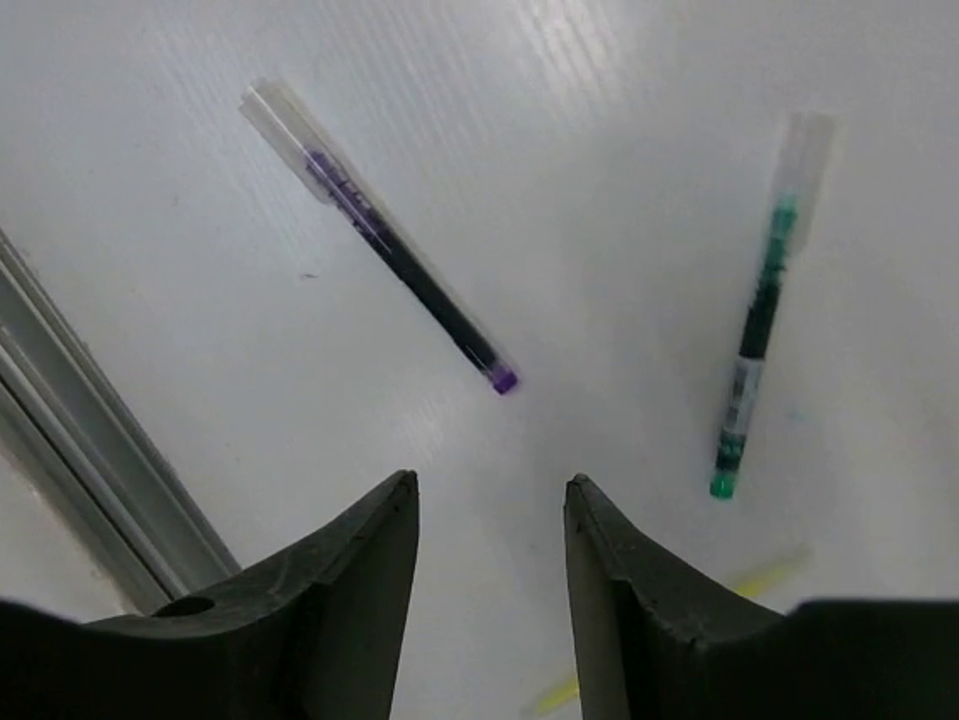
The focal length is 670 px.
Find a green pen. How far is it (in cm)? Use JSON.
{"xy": [810, 131], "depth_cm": 21.8}
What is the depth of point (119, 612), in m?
0.33
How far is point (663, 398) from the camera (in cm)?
25.8
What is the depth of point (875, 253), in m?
0.23
